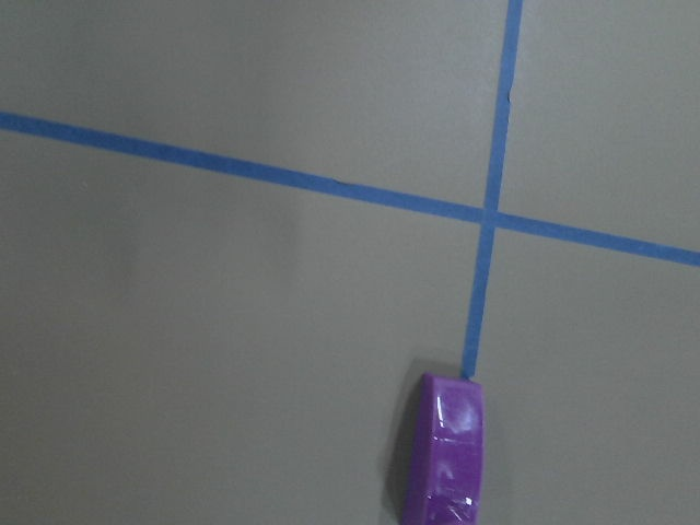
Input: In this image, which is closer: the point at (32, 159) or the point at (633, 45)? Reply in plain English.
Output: The nearer one is the point at (32, 159).
